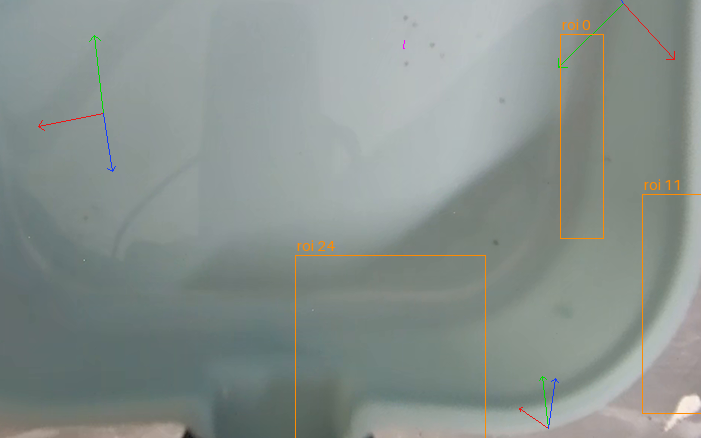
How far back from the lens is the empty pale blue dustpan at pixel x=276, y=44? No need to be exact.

4 inches

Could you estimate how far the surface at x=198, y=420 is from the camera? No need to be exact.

3 inches

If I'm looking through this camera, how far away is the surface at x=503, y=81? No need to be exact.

5 inches

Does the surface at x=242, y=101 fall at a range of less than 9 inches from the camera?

yes

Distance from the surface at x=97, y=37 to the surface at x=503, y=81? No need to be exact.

4 inches

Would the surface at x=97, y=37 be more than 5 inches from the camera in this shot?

no

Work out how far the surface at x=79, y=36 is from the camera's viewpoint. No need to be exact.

4 inches

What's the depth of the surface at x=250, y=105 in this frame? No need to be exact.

4 inches

